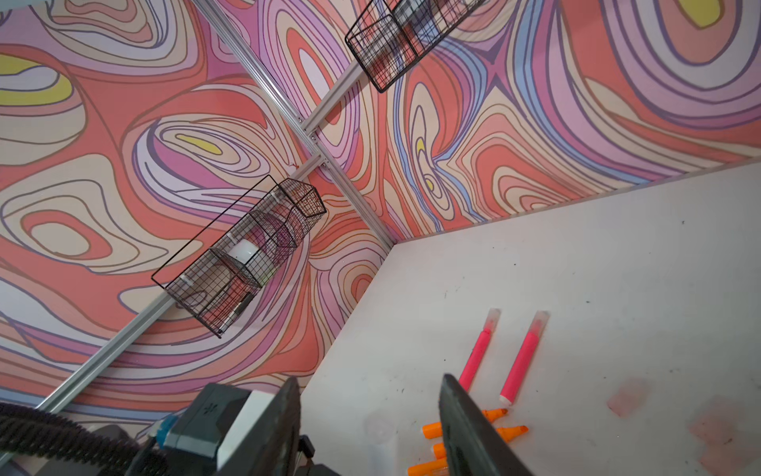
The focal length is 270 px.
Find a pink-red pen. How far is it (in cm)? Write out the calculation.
Pixel: (527, 351)
Opposite edges: (504, 403), (543, 311)
Size in the image = √((543 − 504)² + (403 − 311)²) = 100 px
Physical size ≈ 13.6 cm
Distance from the camera = focal length × physical size ÷ size in the image = 270 × 13.6 ÷ 100 = 36.7 cm
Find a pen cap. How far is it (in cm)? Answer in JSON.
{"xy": [543, 316], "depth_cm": 38.3}
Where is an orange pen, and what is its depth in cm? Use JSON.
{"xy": [432, 430], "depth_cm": 36.6}
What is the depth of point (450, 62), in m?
0.52
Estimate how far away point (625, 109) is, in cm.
42.1
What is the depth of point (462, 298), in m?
0.53
